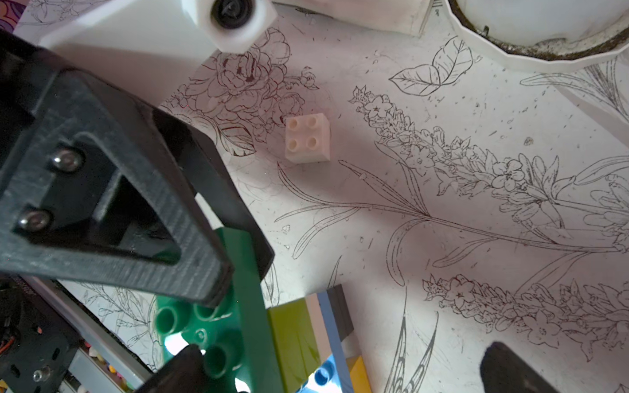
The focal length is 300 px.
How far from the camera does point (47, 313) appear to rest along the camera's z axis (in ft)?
1.03

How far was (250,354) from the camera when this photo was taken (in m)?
0.10

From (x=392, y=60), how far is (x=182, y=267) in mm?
221

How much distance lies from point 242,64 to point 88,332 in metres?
0.28

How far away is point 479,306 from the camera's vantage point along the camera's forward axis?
194 millimetres

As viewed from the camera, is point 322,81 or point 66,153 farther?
point 322,81

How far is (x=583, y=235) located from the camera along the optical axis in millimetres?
179

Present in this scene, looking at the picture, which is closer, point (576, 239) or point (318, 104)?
point (576, 239)

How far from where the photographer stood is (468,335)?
7.64 inches

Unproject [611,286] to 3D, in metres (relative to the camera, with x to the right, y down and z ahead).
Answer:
(0.186, 0.052, 0.170)

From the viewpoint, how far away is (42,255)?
103 mm

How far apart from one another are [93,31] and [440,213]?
0.21 meters

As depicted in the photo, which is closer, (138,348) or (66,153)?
(66,153)

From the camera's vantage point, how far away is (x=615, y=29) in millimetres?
186

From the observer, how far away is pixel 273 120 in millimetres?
274

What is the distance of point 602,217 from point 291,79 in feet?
0.83

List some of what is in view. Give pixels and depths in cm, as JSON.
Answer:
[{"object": "dark green brick", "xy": [242, 336], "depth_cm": 10.0}, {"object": "loose white lego brick", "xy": [308, 137], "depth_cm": 23.7}]

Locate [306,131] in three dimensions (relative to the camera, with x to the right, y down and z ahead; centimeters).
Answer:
(-0.5, -4.8, 23.9)
